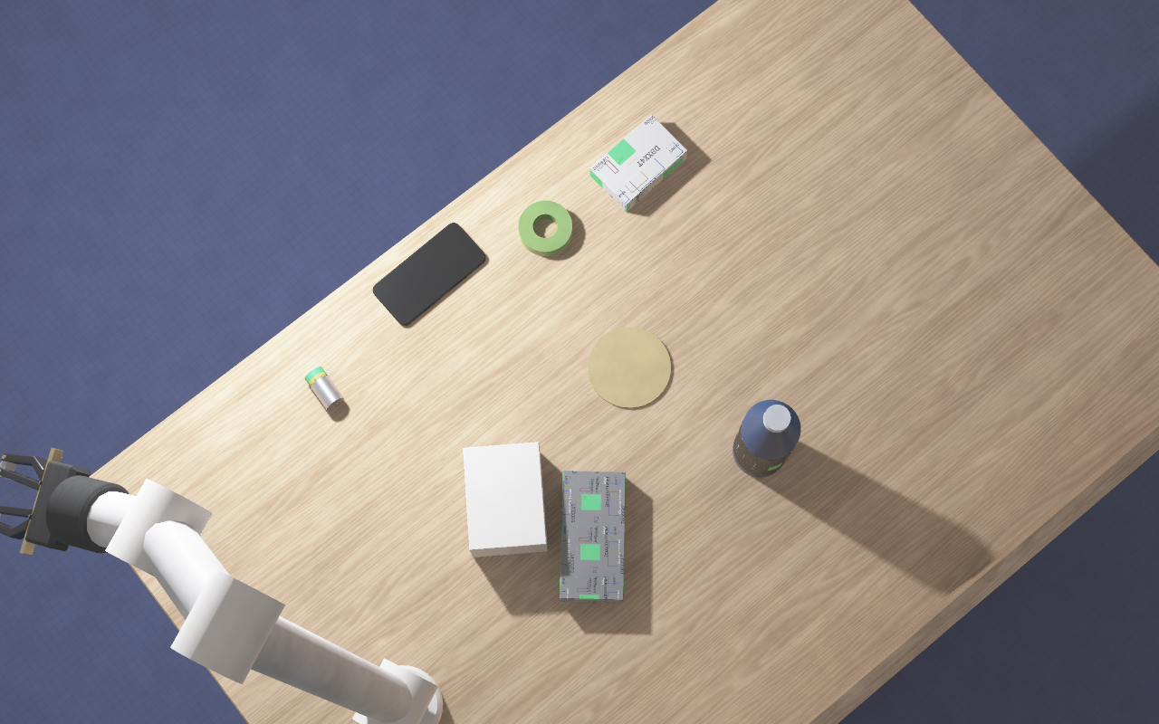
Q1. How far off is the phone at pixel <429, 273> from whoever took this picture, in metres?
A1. ~2.11 meters

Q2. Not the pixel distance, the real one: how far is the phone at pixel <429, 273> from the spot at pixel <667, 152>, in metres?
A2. ~0.34 meters

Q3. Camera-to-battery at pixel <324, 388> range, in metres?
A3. ~2.06 meters

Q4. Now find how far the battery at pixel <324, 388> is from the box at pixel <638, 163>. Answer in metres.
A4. ~0.49 meters

